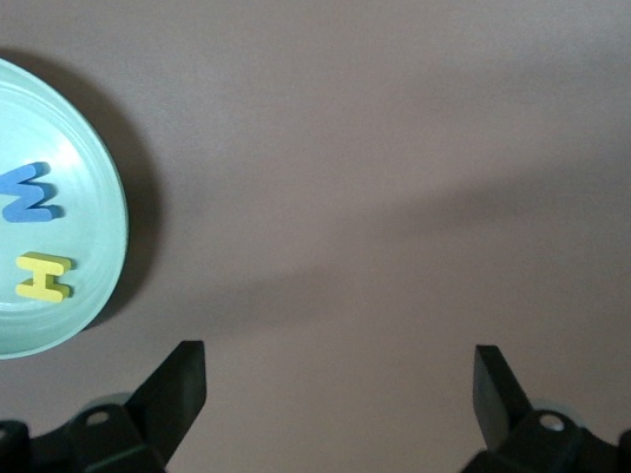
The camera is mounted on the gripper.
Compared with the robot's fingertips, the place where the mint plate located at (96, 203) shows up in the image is higher.
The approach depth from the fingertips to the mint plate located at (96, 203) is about 0.138 meters.
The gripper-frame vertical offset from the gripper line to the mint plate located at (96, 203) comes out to 0.045 meters up.
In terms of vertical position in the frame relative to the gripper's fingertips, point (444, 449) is further down.
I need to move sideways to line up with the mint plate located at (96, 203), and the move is 0.169 meters left.
